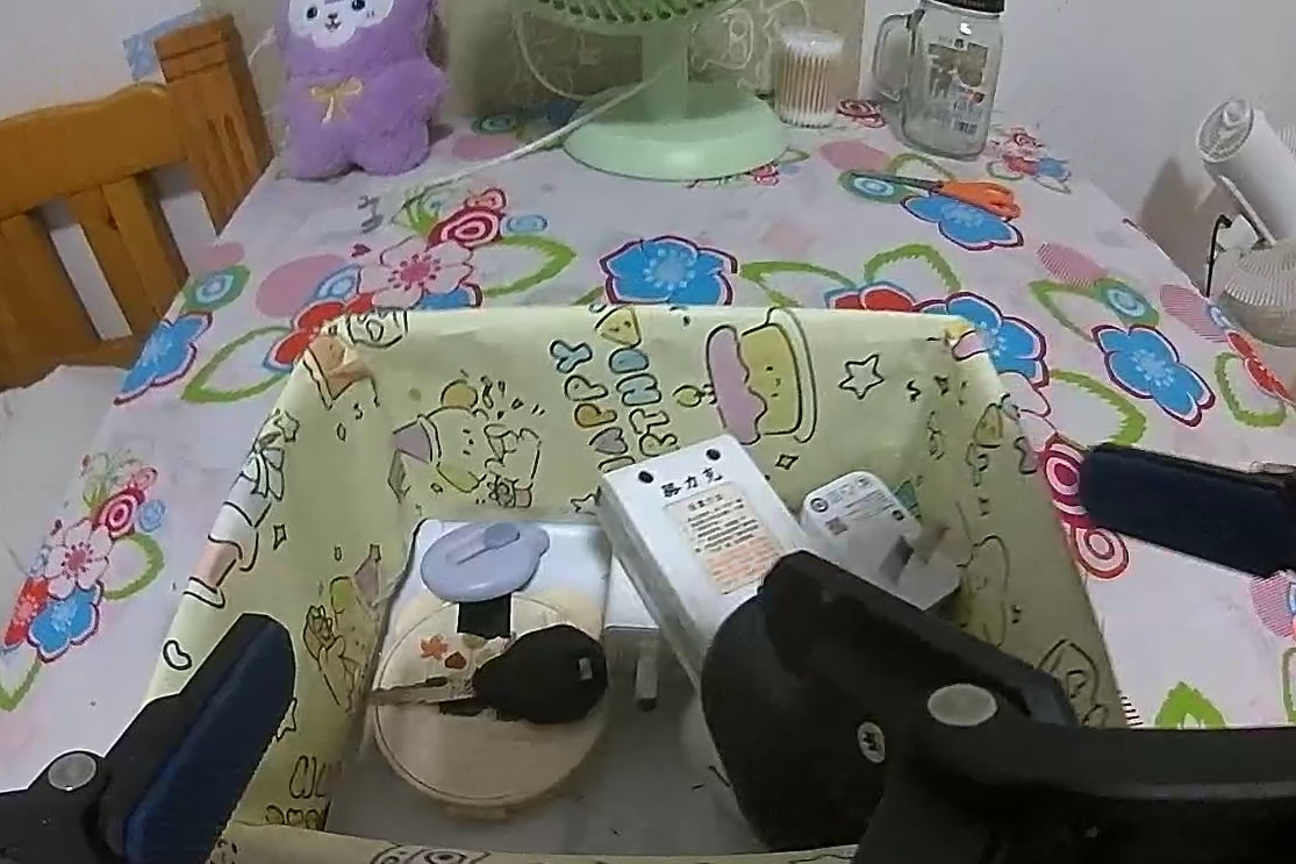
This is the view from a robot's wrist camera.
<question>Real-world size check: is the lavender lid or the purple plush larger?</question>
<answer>the purple plush</answer>
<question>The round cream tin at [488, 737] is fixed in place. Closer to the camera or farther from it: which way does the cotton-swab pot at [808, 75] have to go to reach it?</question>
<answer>closer</answer>
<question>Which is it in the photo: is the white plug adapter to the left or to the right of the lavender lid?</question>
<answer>right</answer>
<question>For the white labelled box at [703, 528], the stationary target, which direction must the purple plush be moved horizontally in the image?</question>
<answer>right</answer>
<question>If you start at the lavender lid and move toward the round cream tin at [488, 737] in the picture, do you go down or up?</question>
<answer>down</answer>
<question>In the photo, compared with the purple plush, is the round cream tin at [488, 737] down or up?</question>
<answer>down</answer>
